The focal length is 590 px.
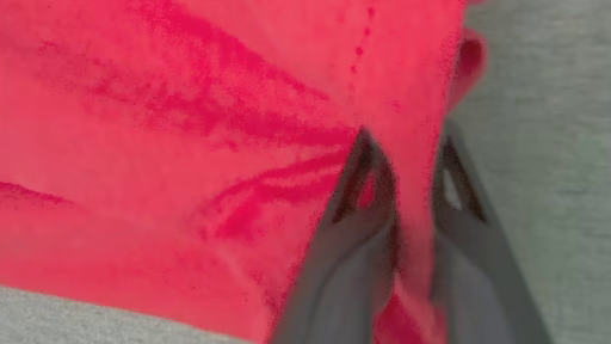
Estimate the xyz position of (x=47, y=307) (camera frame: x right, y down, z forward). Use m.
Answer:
(-0.076, 0.039, 0.192)

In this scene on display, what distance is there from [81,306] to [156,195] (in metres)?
0.06

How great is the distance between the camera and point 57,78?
0.16 metres

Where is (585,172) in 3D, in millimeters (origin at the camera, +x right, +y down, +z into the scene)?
(59, 0, 118)

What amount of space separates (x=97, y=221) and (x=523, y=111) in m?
0.12

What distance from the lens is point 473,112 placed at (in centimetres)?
12.4

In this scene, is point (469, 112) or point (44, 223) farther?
point (44, 223)

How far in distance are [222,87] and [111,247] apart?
0.06 m

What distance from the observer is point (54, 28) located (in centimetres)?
15.9

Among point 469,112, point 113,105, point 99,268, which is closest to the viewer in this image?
point 469,112

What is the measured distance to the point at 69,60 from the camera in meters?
0.16

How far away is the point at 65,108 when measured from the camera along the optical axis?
0.16m

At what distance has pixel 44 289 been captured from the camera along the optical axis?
0.19m

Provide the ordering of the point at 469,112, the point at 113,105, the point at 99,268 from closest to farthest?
1. the point at 469,112
2. the point at 113,105
3. the point at 99,268

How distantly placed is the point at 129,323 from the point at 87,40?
82 mm

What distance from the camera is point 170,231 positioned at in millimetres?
156

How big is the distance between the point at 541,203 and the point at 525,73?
1.14 inches

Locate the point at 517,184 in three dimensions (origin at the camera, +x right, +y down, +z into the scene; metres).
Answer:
(0.046, 0.003, 0.124)

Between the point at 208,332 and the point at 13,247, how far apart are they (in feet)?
0.21

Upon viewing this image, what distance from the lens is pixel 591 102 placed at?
4.46 inches

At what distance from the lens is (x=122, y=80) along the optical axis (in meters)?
0.15

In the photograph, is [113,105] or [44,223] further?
[44,223]
